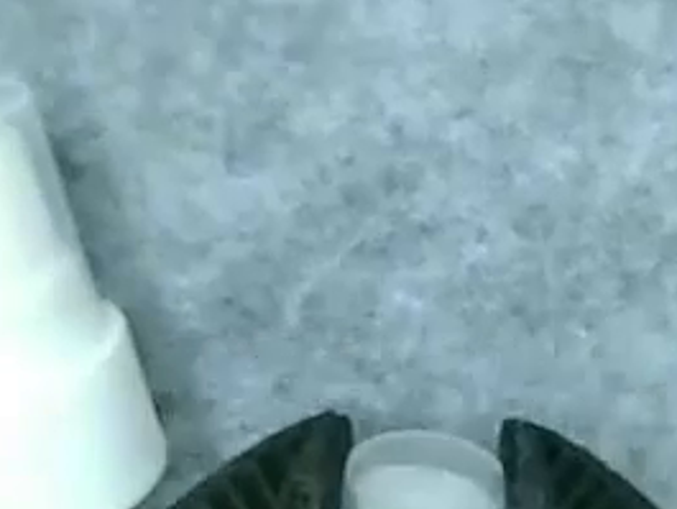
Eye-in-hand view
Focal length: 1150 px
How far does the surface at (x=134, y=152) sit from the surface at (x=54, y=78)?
0.4 in
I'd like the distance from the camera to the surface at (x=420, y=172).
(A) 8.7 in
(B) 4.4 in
B
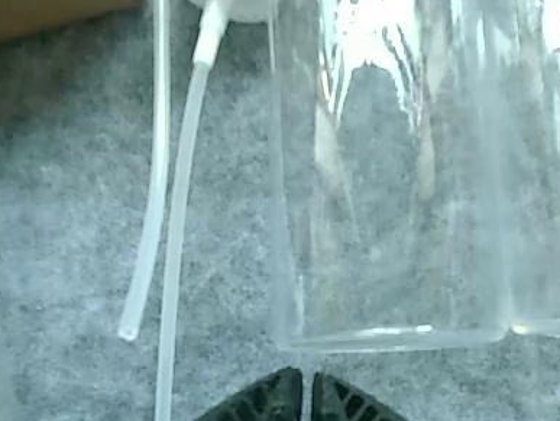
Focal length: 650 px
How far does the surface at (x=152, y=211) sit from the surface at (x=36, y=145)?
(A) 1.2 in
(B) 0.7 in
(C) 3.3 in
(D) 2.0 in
A
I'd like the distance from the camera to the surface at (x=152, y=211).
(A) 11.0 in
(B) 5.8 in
B
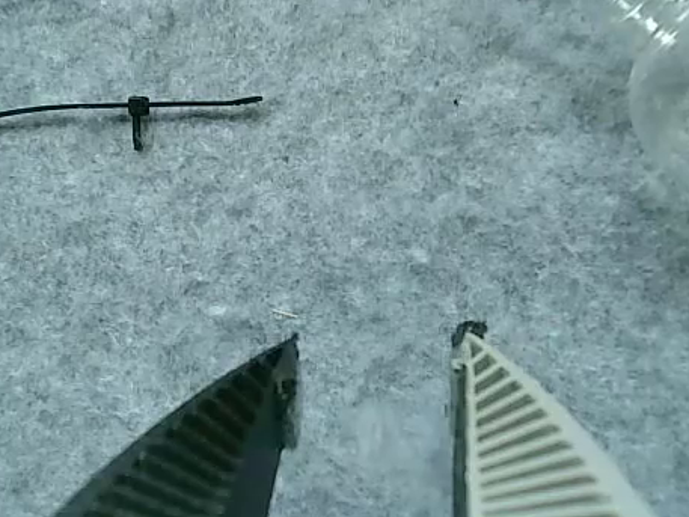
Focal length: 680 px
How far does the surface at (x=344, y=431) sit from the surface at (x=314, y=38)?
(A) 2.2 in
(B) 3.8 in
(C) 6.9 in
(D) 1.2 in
B
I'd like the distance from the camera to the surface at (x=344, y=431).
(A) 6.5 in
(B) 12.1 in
A
